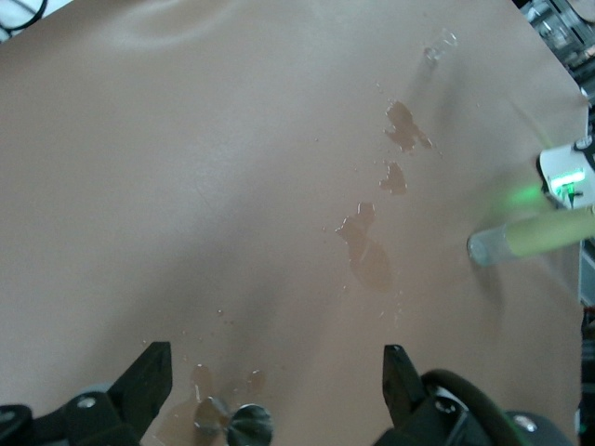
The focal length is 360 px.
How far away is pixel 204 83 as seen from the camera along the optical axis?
55.3cm

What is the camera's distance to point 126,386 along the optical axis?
11.6 centimetres

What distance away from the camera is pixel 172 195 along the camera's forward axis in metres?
0.48

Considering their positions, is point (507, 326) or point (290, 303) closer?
point (290, 303)

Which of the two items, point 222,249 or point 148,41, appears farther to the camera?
point 148,41

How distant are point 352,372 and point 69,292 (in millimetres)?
389

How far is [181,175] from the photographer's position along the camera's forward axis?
0.49m

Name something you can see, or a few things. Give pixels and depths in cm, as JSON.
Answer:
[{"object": "cup", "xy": [232, 424], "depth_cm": 33.2}]

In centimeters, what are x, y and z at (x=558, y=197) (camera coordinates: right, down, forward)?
(74.1, -8.5, 102.6)

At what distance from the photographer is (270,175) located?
0.57m

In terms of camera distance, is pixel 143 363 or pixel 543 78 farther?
pixel 543 78

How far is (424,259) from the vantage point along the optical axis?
687 mm

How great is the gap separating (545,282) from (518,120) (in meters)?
0.51

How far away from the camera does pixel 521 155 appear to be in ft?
3.35

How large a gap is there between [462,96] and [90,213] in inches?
36.46

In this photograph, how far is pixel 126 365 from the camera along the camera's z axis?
0.39 meters

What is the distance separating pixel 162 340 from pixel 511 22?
1.54 metres

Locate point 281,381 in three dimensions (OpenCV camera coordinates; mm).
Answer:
(-25, 205, 477)
